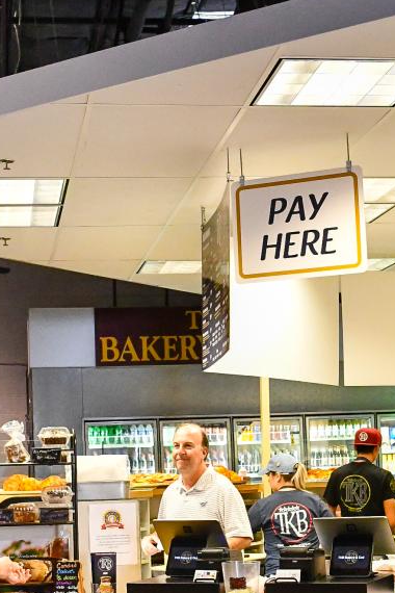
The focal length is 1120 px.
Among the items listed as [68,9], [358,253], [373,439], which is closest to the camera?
[358,253]

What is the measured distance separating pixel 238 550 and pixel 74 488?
853mm

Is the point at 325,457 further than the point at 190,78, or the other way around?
the point at 325,457

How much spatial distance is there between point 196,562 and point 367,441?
11.3ft

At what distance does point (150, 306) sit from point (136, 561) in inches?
341

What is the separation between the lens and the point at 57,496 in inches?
205

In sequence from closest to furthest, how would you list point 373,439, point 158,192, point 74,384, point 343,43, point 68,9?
point 343,43 < point 158,192 < point 373,439 < point 68,9 < point 74,384

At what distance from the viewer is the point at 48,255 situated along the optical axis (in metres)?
8.39

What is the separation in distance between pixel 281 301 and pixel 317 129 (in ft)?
8.13

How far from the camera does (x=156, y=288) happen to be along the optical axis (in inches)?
609

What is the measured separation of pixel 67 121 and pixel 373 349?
4273mm

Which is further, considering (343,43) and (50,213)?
(50,213)

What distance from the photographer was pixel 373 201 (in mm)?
7157

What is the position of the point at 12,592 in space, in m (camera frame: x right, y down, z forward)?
(-0.82, 1.31, 4.92)

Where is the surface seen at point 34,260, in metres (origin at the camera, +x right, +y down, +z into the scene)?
(-1.24, -0.27, 8.56)

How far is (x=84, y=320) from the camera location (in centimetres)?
1304

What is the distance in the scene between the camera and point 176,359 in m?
13.3

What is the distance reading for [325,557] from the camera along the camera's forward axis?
4887 millimetres

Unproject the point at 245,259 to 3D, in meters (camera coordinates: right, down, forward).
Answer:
(0.25, -0.19, 5.93)

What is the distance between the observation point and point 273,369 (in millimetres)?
7792

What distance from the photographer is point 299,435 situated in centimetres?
1298

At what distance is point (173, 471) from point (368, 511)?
16.7 feet

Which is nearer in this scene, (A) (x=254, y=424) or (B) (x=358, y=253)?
(B) (x=358, y=253)
